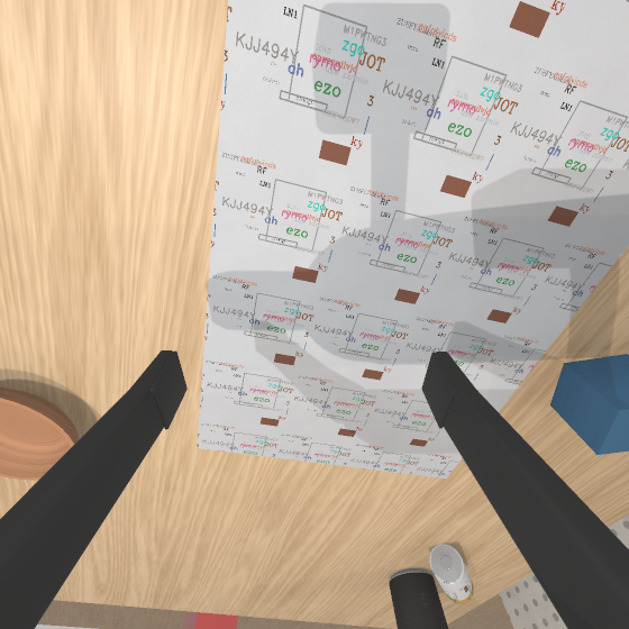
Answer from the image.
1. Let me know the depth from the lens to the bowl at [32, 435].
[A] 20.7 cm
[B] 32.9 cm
A
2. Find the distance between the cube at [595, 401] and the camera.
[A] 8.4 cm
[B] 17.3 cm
B
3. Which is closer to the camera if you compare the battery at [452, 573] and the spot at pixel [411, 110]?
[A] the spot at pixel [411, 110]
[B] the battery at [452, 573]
A
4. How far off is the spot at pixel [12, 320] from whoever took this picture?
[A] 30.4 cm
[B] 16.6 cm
B
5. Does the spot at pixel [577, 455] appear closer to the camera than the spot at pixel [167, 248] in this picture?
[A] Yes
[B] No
B
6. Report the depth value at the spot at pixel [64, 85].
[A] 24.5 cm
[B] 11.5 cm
B
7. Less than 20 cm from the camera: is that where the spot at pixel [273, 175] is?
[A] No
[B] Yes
B
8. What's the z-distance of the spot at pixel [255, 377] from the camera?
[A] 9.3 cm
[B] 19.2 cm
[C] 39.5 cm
B
